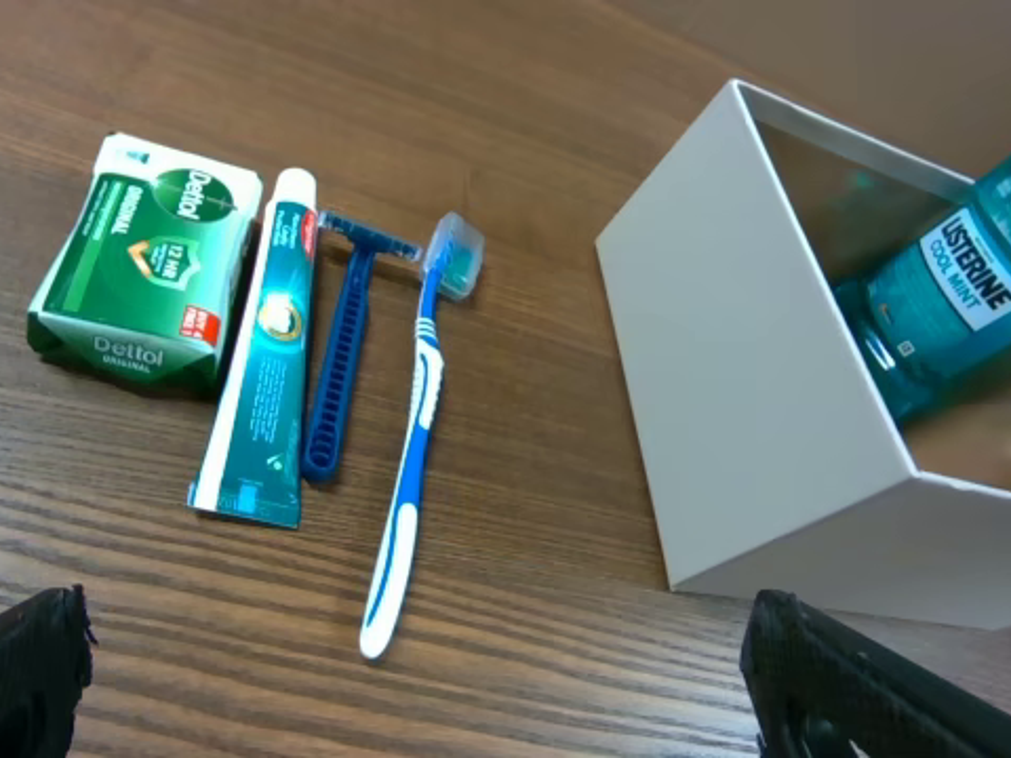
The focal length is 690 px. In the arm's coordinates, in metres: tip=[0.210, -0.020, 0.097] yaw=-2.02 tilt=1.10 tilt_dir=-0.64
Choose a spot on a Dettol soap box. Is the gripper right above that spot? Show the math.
Dettol soap box: at (131, 304)
Spot straight below the gripper: (262, 731)
Gap right in the picture ≈ -0.061 m
Gap up in the picture ≈ 0.110 m
Picture right, in the arm's axes = (cos(yaw), sin(yaw)) = (cos(-2.02), sin(-2.02)) = (-0.434, -0.901)
Picture up, in the arm's axes = (-sin(yaw), cos(yaw)) = (0.901, -0.434)
Move = gap right * picture right + gap up * picture up = -0.061 * (-0.434, -0.901) + 0.110 * (0.901, -0.434) = (0.126, 0.007) m
Goal = tip + move = (0.210, -0.020) + (0.126, 0.007) = (0.336, -0.013) m
Length of the move = sqrt(0.126^2 + 0.007^2) = 0.126 m
Lined up (within 0.02 m)? 0.126 >= 0.02, so no
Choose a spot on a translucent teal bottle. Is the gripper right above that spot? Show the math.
Translucent teal bottle: at (978, 297)
Spot straight below the gripper: (262, 731)
Gap right in the picture ≈ 0.278 m
Gap up in the picture ≈ 0.179 m
Picture right, in the arm's axes = (cos(yaw), sin(yaw)) = (cos(-2.02), sin(-2.02)) = (-0.434, -0.901)
Picture up, in the arm's axes = (-sin(yaw), cos(yaw)) = (0.901, -0.434)
Move = gap right * picture right + gap up * picture up = 0.278 * (-0.434, -0.901) + 0.179 * (0.901, -0.434) = (0.041, -0.328) m
Goal = tip + move = (0.210, -0.020) + (0.041, -0.328) = (0.251, -0.348) m
Length of the move = sqrt(0.041^2 + (-0.328)^2) = 0.331 m
Lined up (within 0.02 m)? 0.331 >= 0.02, so no
